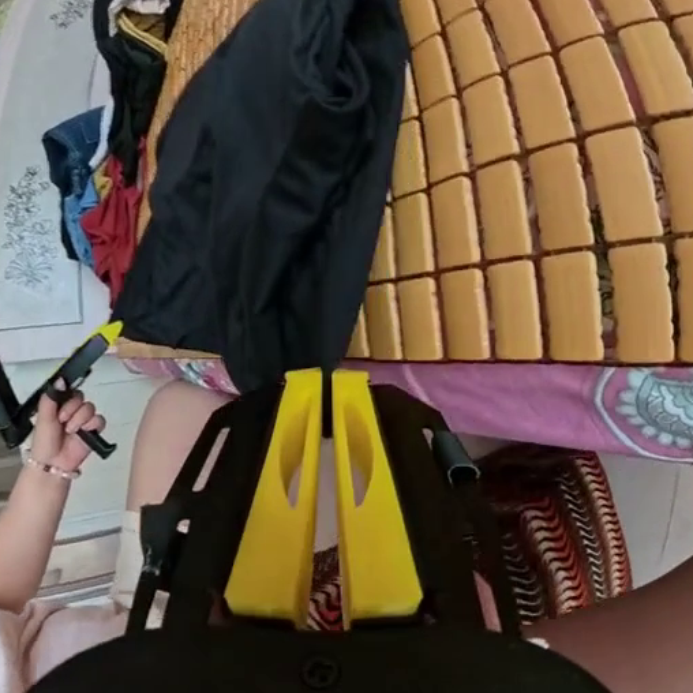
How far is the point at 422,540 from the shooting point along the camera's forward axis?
0.218 ft

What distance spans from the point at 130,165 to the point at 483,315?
29.46 inches

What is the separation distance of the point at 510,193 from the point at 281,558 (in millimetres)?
141

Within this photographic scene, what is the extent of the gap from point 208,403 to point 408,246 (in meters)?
0.386

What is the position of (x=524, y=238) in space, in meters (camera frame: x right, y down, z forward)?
(0.066, -0.040, 0.130)

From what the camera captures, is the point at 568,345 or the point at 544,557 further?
the point at 544,557

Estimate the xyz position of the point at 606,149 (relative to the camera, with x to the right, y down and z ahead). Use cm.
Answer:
(8.7, -6.6, 10.2)

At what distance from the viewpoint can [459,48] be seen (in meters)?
0.136

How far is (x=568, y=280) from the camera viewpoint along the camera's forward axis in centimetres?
11.9

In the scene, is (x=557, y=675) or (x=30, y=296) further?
(x=30, y=296)

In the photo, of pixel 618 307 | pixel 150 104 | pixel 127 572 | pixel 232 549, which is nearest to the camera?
pixel 232 549

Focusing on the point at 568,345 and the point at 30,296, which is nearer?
the point at 568,345

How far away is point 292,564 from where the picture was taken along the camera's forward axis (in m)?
0.062

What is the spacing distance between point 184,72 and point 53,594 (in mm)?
1824

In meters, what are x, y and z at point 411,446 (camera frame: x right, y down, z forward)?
(0.016, 0.024, 0.088)

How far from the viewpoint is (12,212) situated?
0.841 meters

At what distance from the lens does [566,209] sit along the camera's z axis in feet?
0.381

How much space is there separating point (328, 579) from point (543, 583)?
0.224 meters

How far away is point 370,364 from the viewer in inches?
8.08

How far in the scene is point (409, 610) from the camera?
0.180 feet

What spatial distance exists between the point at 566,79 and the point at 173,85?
56.7 cm

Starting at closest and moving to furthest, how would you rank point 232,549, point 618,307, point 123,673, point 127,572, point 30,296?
point 123,673
point 232,549
point 618,307
point 127,572
point 30,296

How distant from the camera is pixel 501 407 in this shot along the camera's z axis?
0.532ft
